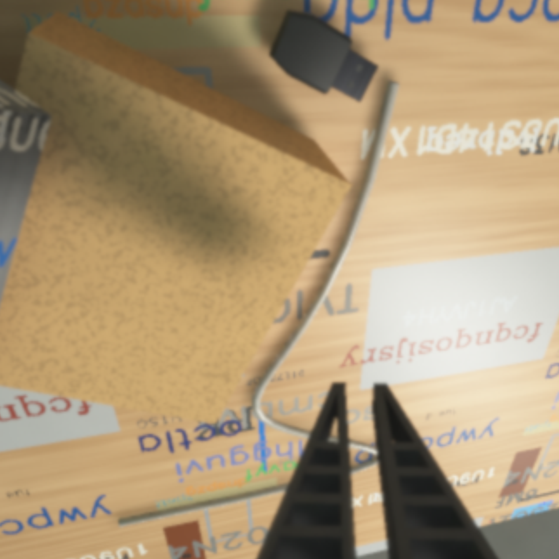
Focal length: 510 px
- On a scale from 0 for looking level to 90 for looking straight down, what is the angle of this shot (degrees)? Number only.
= 56
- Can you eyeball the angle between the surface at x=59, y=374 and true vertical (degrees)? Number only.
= 90
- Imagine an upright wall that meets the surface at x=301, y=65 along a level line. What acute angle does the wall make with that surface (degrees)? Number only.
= 89
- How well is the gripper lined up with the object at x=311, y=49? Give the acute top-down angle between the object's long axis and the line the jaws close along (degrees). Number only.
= 28
